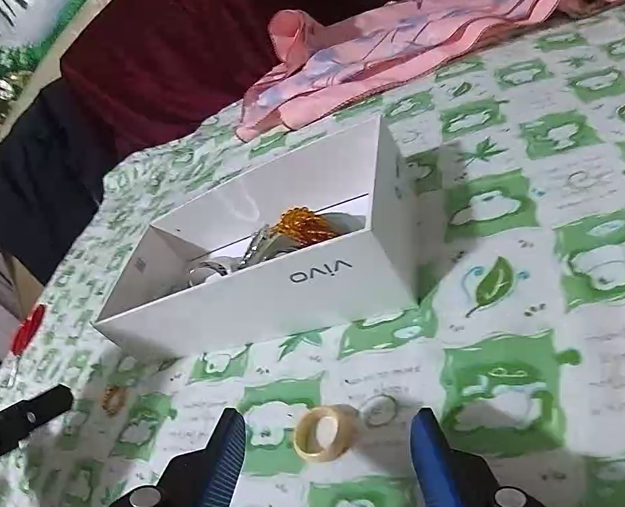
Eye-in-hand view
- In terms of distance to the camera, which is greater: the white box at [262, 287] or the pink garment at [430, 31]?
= pink garment
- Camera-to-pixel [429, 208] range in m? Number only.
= 0.206
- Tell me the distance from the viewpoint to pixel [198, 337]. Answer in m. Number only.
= 0.212
